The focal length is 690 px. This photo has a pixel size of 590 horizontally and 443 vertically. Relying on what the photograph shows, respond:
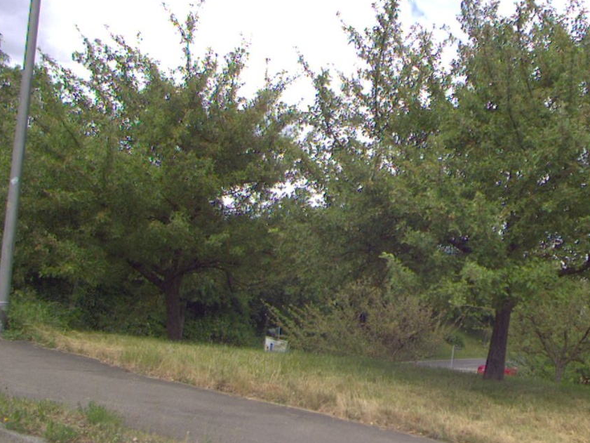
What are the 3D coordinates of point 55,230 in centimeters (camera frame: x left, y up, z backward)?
(465, -21, -1421)

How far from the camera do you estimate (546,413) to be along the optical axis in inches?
344

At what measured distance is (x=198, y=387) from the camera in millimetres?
9079

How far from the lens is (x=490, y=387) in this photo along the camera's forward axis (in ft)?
36.3

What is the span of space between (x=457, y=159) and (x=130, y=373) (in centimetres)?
557

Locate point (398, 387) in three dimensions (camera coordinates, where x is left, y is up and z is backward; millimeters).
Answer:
(-1538, -2350, -9952)

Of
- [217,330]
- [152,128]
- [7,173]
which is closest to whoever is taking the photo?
[7,173]

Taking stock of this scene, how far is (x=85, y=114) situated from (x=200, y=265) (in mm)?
3947

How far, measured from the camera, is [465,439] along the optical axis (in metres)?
7.25

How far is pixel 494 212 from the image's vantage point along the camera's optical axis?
10055 millimetres

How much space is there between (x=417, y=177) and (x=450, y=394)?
3.07 metres

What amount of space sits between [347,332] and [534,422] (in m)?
18.2

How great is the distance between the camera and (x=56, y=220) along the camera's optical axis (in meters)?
14.1

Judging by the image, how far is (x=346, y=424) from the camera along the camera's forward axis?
7.64 meters

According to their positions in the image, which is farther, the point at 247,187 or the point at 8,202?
the point at 247,187

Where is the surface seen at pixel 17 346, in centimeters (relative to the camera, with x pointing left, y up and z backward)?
(404, -179, -1052)

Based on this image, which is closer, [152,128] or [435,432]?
[435,432]

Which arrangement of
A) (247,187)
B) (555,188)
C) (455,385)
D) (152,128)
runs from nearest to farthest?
(555,188), (455,385), (152,128), (247,187)

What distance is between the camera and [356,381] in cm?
1004

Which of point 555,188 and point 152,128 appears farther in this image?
point 152,128

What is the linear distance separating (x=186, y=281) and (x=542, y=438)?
13182 millimetres

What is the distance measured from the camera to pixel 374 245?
10.8m

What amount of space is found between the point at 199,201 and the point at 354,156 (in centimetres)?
468
